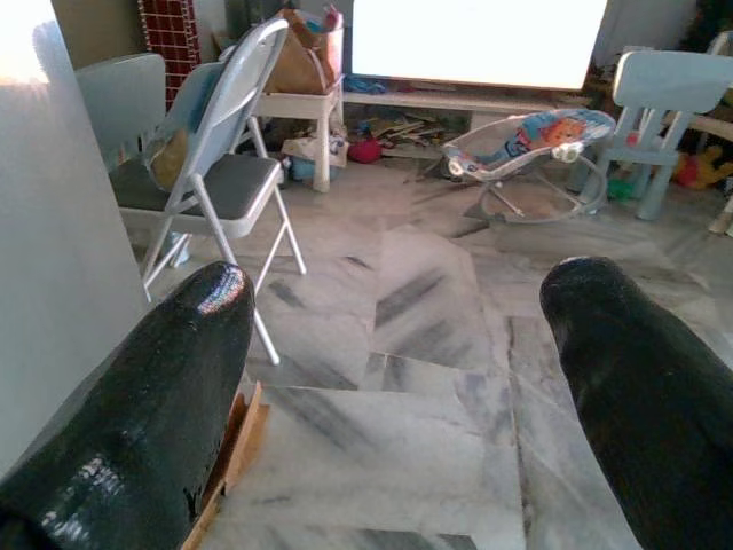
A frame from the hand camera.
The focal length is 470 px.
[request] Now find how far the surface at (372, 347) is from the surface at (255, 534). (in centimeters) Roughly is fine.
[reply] About 51 cm apart.
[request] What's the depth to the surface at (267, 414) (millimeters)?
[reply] The surface at (267, 414) sits about 1006 mm away.
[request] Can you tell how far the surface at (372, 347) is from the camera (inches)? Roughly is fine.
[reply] 47 in or so.
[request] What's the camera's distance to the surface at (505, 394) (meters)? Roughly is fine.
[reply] Approximately 1.08 m.
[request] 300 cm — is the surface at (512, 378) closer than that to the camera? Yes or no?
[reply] Yes.
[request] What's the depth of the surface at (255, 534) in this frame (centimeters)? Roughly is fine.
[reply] The surface at (255, 534) sits about 81 cm away.
